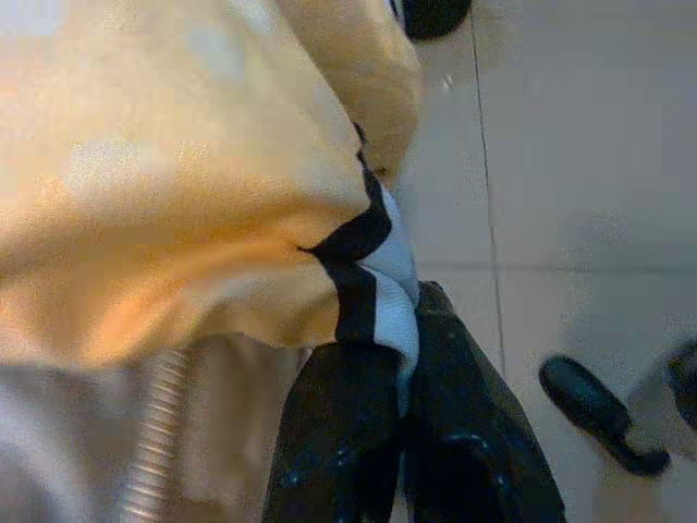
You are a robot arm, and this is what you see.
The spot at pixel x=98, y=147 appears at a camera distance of 6.2 cm.
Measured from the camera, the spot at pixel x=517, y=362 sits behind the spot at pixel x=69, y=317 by 58.1 cm.
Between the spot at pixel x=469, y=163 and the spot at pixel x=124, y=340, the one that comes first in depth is the spot at pixel x=124, y=340.
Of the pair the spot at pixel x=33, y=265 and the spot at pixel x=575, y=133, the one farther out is the spot at pixel x=575, y=133.
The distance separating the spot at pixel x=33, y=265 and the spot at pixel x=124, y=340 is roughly 1.7 cm.
